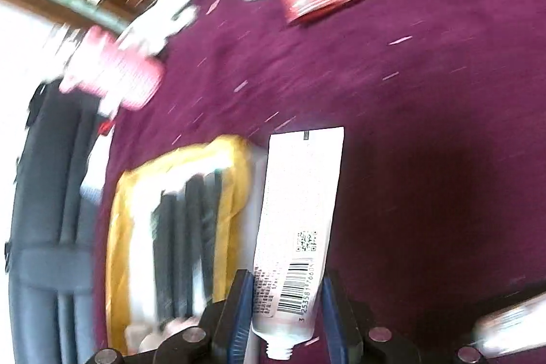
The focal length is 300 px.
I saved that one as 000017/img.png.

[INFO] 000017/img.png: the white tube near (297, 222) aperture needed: 29 mm
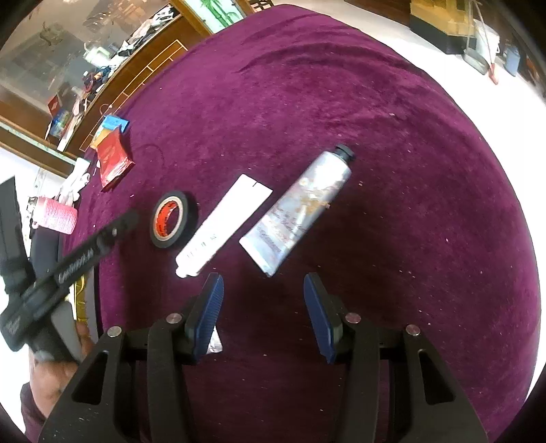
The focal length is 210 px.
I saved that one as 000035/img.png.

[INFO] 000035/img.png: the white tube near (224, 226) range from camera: 167 mm
